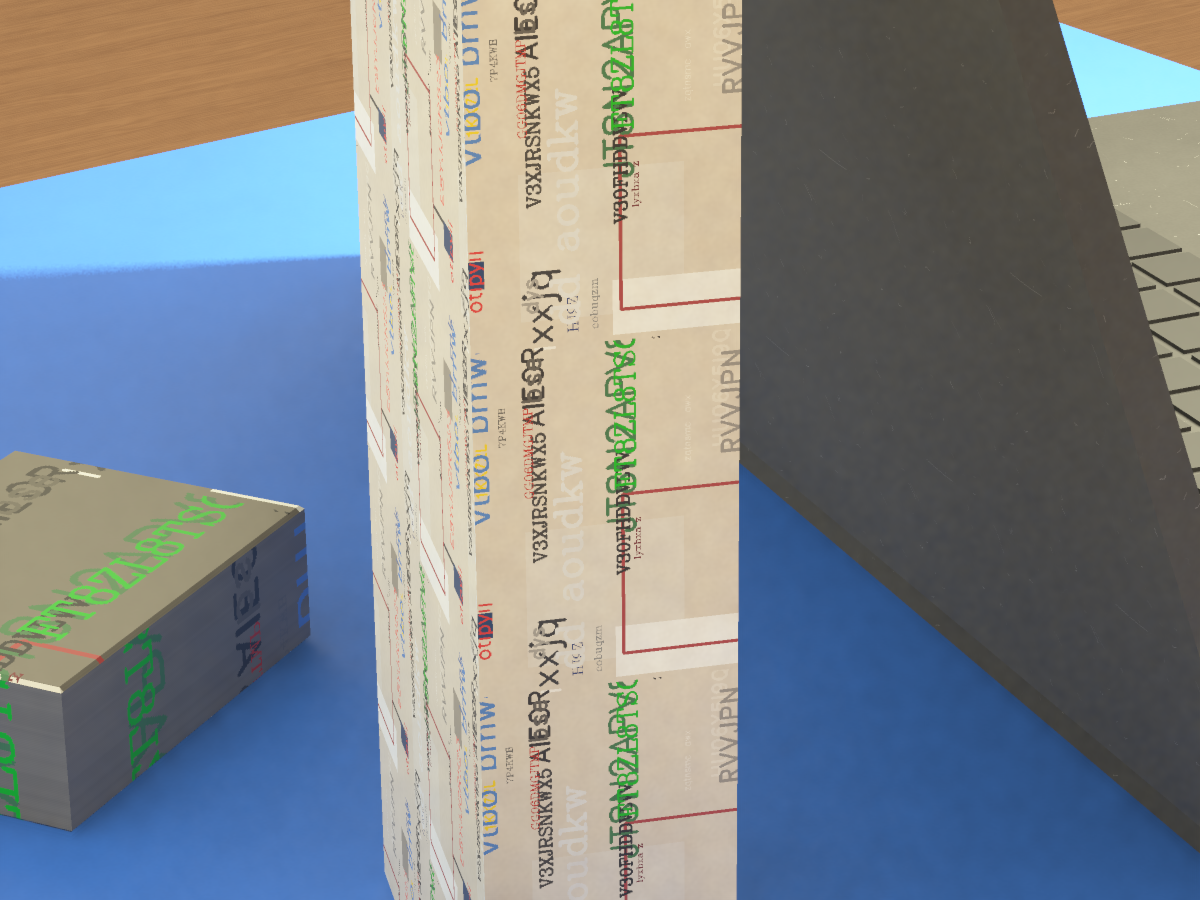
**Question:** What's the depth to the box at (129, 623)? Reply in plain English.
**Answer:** The distance between the lens and the box at (129, 623) is 63.8 cm.

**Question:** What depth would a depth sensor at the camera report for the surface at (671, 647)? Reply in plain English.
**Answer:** In camera coordinates, the surface at (671, 647) has a depth of 50.1 cm.

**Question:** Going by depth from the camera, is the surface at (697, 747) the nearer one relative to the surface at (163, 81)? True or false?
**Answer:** True.

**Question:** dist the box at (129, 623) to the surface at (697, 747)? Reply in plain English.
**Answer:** Measured point to point, the box at (129, 623) and the surface at (697, 747) are 16.4 cm apart.

